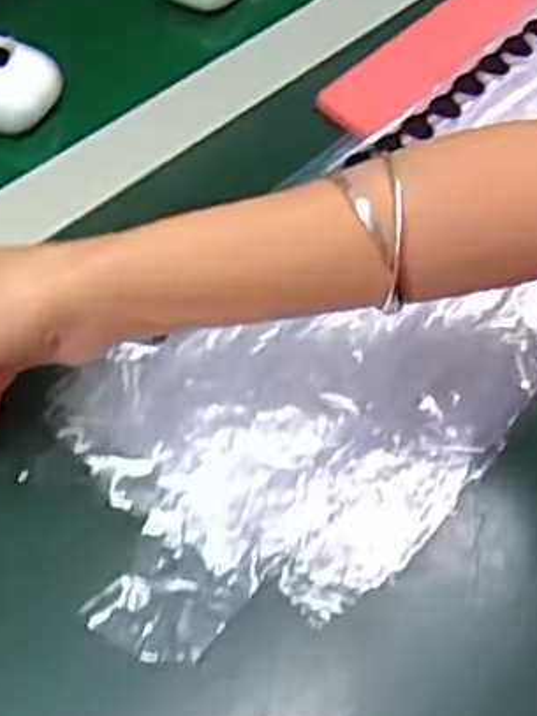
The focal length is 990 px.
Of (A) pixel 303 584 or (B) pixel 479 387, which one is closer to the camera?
(A) pixel 303 584

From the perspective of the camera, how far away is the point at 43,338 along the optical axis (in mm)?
357

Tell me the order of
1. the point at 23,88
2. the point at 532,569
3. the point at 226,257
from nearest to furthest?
1. the point at 226,257
2. the point at 532,569
3. the point at 23,88

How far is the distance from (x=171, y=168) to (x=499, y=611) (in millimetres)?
262

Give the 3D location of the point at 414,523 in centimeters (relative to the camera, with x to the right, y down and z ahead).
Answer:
(6.0, 6.7, 40.2)

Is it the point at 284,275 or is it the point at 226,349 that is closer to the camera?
the point at 284,275

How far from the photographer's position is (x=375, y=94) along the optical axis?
0.514m

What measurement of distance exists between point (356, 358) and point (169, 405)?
84mm

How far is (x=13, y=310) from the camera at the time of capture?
0.349 metres

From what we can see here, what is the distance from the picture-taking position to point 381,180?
35.8cm

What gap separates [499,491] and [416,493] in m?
0.035

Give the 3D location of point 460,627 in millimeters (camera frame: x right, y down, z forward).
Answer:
(75, 105, 385)

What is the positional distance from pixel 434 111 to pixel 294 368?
16.6cm

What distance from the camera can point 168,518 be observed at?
39.5cm

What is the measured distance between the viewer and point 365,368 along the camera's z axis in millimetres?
431

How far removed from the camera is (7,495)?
0.402 meters

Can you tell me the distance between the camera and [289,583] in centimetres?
38.5

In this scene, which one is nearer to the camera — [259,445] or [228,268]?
[228,268]

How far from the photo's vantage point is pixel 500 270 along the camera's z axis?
1.210ft

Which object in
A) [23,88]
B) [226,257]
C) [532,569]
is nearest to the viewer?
[226,257]

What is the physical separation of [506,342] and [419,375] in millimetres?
45

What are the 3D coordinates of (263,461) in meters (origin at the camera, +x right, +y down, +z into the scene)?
(-0.002, 0.042, 0.406)

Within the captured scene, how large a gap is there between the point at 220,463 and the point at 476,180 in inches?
5.96
